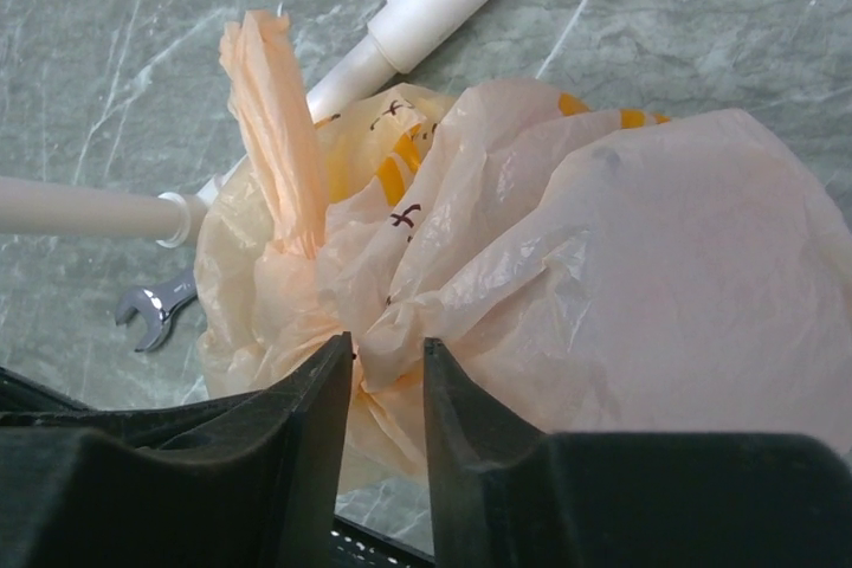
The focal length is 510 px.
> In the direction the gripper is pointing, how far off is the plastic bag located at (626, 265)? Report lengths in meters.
About 0.010 meters.
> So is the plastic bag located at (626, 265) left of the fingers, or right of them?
Right.
